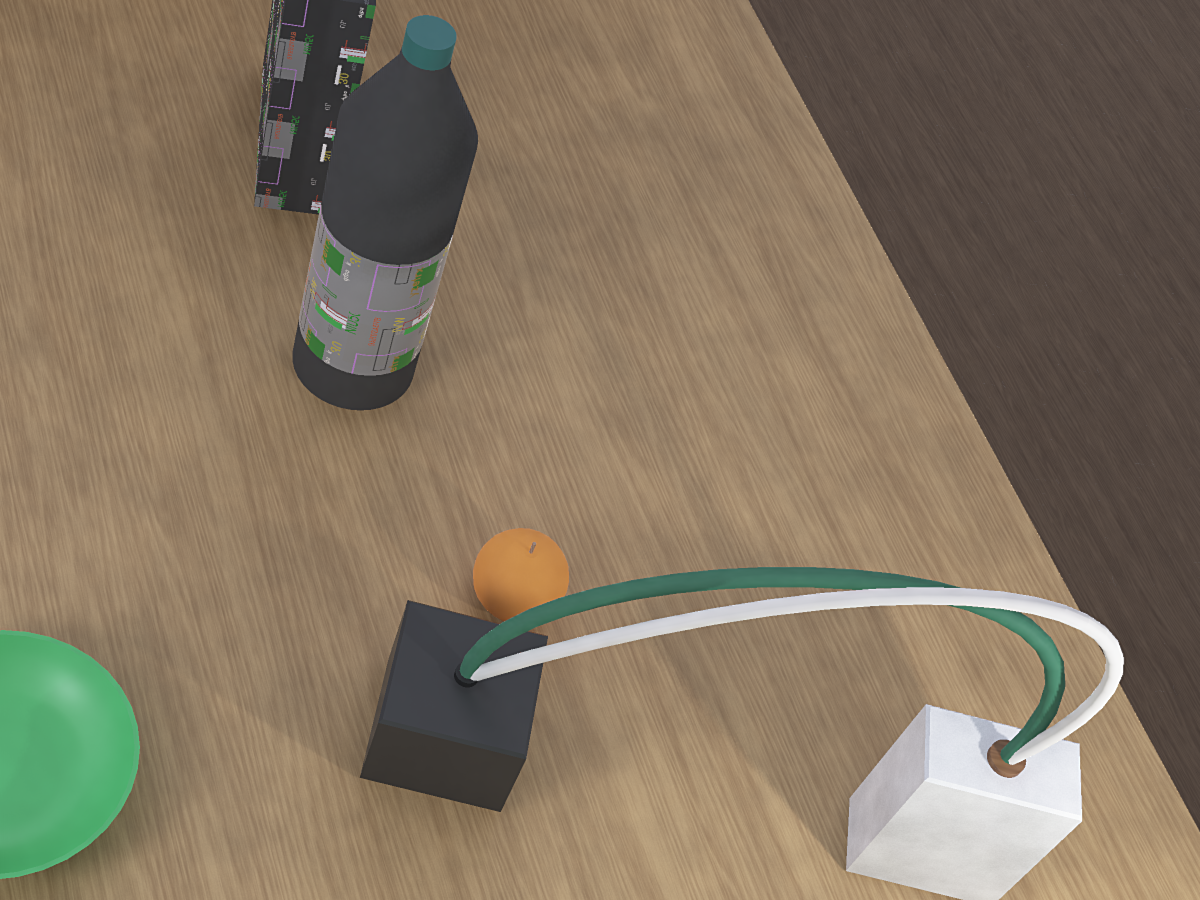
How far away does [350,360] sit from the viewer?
1.25m

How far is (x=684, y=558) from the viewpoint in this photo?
1.28 metres

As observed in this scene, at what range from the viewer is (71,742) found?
1.08m

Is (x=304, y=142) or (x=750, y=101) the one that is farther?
(x=750, y=101)

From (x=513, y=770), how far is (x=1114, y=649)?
35.7 centimetres

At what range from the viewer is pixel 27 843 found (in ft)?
3.41

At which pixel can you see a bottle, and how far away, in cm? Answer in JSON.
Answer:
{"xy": [385, 224], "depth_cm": 114.1}

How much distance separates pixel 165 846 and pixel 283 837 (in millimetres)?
69

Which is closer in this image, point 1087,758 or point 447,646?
point 447,646

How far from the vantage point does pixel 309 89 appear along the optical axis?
50.69 inches

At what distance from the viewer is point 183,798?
42.75 inches

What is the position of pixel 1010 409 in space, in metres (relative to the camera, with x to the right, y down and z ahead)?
(0.598, -0.059, 2.663)

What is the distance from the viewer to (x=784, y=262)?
1489 mm

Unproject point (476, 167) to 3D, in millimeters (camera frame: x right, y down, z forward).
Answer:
(-99, -226, 1464)

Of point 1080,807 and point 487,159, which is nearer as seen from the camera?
point 1080,807

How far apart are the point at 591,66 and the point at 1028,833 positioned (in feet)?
2.56

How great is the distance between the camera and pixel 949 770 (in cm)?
107.5

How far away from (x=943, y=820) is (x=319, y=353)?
517 millimetres
